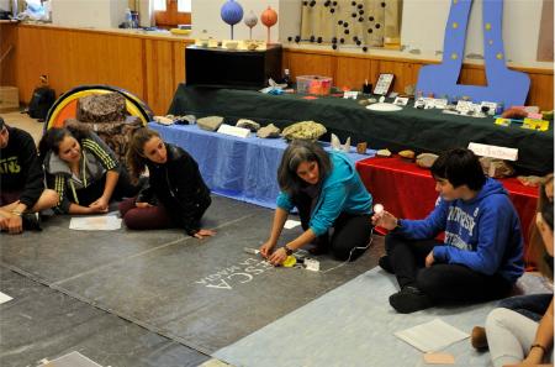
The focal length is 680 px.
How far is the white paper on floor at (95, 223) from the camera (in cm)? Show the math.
Edge pixels: (69, 222), (121, 222)
Actual size ≈ 29.9 cm
Apparent size = 121 - 69 = 52 px
Distance from the camera = focal length · actual size / apparent size = 680 · 29.9 / 52 = 391.0 cm
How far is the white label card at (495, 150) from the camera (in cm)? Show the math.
Edge pixels: (467, 148), (517, 155)
Actual size ≈ 27.4 cm
Apparent size = √((517 - 467)² + (155 - 148)²) = 50 px
Distance from the camera = focal length · actual size / apparent size = 680 · 27.4 / 50 = 372.6 cm
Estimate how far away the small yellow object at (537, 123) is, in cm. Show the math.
Edge pixels: (522, 121), (549, 126)
Actual size ≈ 14.8 cm
Apparent size = √((549 - 522)² + (126 - 121)²) = 27 px
Distance from the camera = focal length · actual size / apparent size = 680 · 14.8 / 27 = 372.7 cm
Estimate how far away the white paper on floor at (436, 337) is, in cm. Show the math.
Edge pixels: (395, 333), (468, 337)
Actual size ≈ 27.6 cm
Apparent size = √((468 - 395)² + (337 - 333)²) = 73 px
Distance from the camera = focal length · actual size / apparent size = 680 · 27.6 / 73 = 257.1 cm
